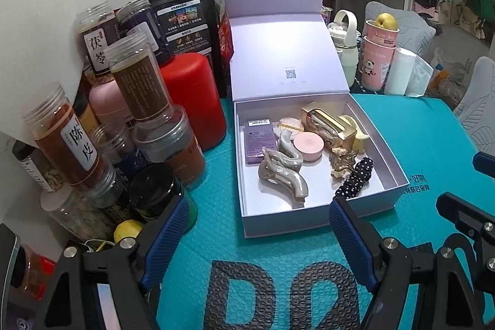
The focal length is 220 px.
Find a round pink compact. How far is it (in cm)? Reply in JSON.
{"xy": [308, 146], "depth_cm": 34.1}
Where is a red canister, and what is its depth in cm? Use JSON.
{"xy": [190, 98], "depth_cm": 30.9}
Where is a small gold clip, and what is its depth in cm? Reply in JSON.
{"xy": [343, 160], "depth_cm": 31.7}
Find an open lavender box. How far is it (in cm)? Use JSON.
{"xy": [383, 144], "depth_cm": 29.6}
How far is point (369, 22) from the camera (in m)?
0.433
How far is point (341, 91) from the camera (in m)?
0.389
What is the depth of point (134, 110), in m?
0.242
